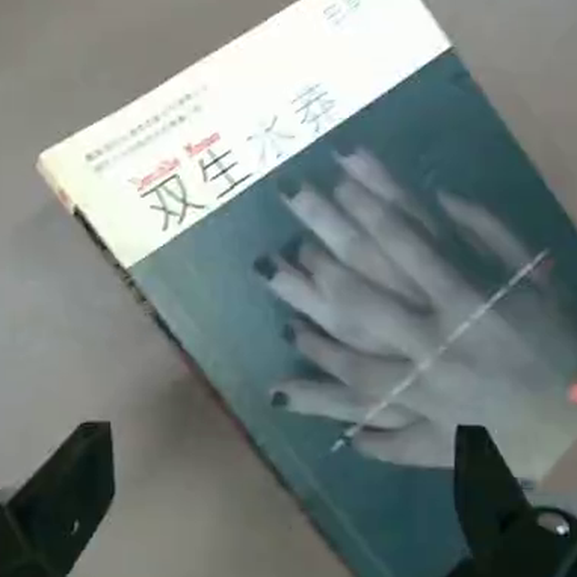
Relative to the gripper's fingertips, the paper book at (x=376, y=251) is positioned 30 millimetres to the right, 38 millimetres up and 82 millimetres forward.
